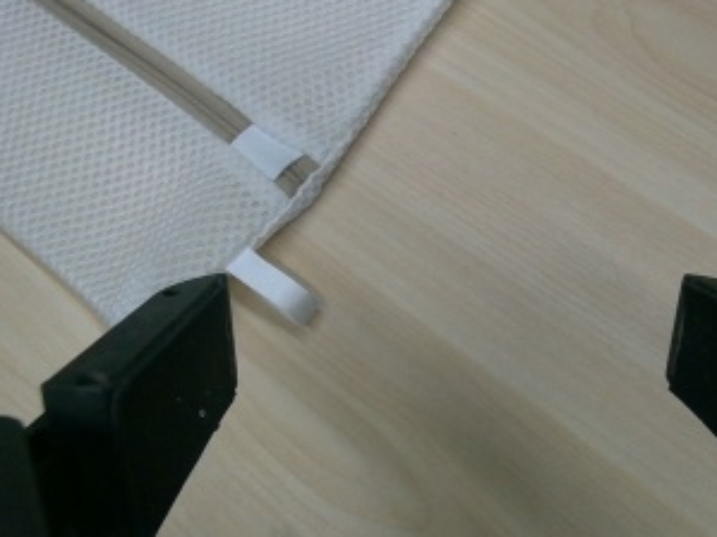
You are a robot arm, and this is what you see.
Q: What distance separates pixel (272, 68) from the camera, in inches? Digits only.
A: 8
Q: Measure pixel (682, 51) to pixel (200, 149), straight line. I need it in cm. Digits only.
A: 18
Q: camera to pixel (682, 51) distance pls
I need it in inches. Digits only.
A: 7
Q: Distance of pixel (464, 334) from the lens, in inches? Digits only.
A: 7
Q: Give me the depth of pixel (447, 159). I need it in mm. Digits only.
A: 186
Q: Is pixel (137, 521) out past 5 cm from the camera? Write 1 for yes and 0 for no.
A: 1
